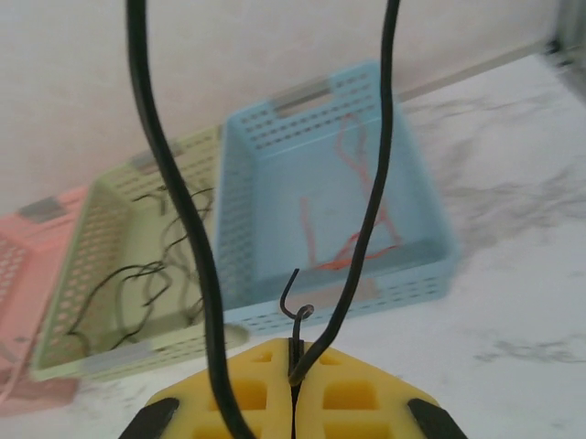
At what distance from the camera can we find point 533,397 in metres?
0.265

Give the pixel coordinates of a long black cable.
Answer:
(377,174)

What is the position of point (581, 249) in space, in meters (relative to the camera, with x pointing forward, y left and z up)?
(0.308, -0.248, -0.023)

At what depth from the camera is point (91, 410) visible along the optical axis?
15.82 inches

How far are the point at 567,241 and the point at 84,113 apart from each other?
0.586 metres

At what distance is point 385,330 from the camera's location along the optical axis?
0.331m

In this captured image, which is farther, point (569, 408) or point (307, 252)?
point (307, 252)

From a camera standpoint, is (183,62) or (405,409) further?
(183,62)

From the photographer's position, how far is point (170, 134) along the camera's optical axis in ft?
1.775

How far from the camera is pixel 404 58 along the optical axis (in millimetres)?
482

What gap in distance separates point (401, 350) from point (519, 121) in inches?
11.47

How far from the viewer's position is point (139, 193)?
0.545m

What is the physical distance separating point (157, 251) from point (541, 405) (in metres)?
0.451

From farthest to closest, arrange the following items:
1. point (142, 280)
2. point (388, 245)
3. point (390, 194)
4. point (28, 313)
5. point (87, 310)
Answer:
point (28, 313) > point (142, 280) > point (87, 310) > point (390, 194) > point (388, 245)

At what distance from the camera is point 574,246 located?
1.019ft

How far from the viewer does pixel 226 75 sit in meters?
0.476

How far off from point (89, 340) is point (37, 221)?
0.825ft

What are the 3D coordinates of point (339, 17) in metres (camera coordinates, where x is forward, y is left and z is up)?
(0.432, -0.055, 0.247)
